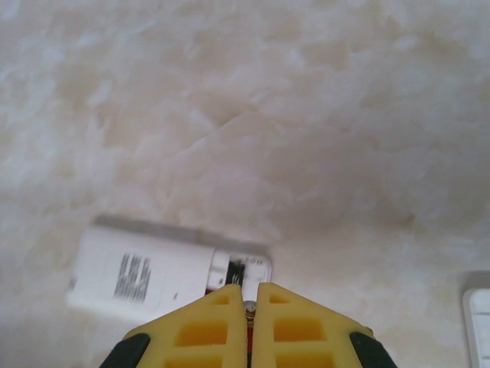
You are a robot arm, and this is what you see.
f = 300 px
I need to move sideways to line up with the dark battery, and the move is 0.6 centimetres to the left.
The forward offset of the dark battery from the gripper's fingertips along the tool axis is 7.5 centimetres.
